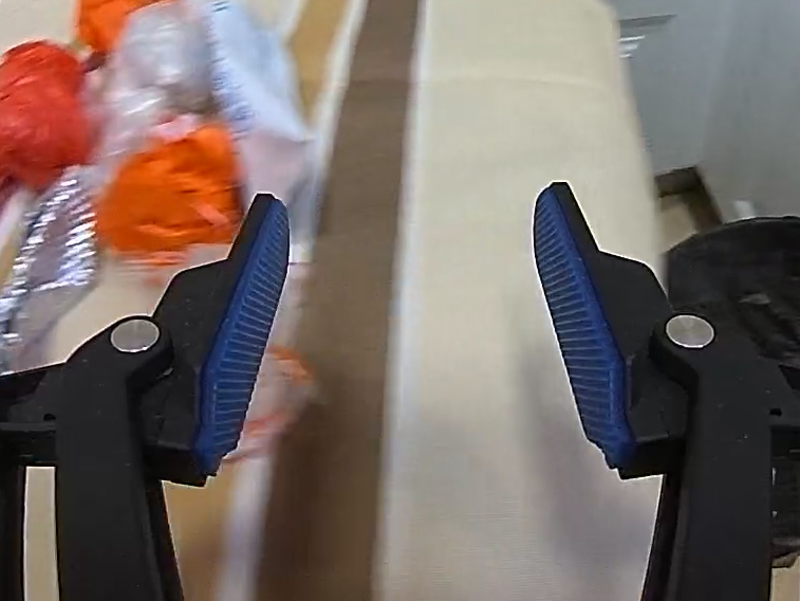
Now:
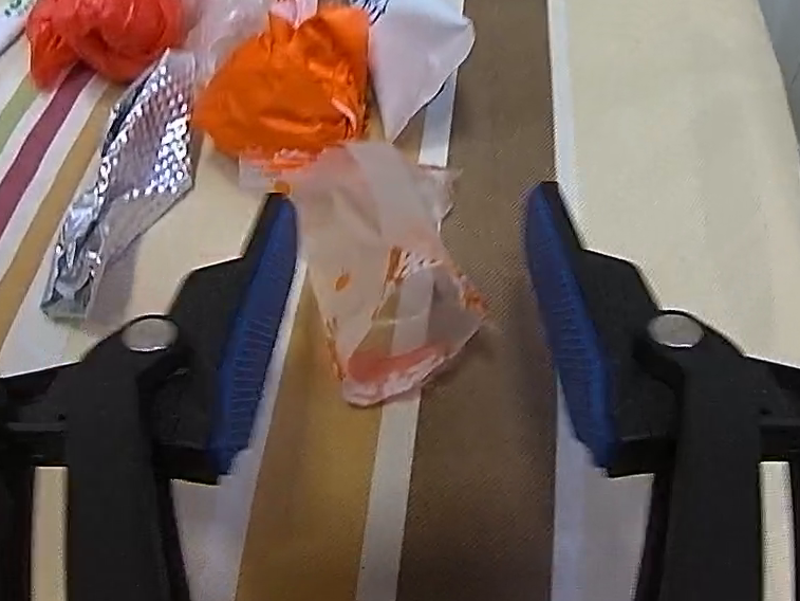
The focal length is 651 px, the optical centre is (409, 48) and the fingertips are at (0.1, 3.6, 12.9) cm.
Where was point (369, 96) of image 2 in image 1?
[239, 202]
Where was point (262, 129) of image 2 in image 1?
[140, 234]
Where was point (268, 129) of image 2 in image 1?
[145, 234]
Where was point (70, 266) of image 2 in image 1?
out of view
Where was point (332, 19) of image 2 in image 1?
[200, 138]
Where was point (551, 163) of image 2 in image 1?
[398, 255]
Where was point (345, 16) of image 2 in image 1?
[211, 135]
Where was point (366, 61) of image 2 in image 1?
[232, 174]
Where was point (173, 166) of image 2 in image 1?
[79, 263]
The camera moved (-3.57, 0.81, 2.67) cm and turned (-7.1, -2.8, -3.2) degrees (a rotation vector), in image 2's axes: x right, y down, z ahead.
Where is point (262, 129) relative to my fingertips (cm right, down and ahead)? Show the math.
Same point in image 1: (140, 234)
Lens distortion: too large to triangulate
Depth: about 15.4 cm
Right of the camera = (x - centre x) * depth / focal length = (262 - 409) * 15.4 / 651 = -3.5 cm
Down from the camera = (y - centre y) * depth / focal length = (129 - 48) * 15.4 / 651 = 1.9 cm
From the fingertips = (right, down, depth) - fingertips = (-3.5, 1.9, 15.4) - (0.1, 3.6, 12.9) = (-3.6, -1.7, 2.5) cm
Between the fingers? no
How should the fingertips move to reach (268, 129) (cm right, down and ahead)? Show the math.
Same point in image 1: (145, 234)
Lens distortion: too large to triangulate
Depth: about 15.4 cm
Right of the camera = (x - centre x) * depth / focal length = (268 - 409) * 15.4 / 651 = -3.3 cm
Down from the camera = (y - centre y) * depth / focal length = (129 - 48) * 15.4 / 651 = 1.9 cm
From the fingertips = (right, down, depth) - fingertips = (-3.3, 1.9, 15.4) - (0.1, 3.6, 12.9) = (-3.4, -1.7, 2.5) cm
Between the fingers? no
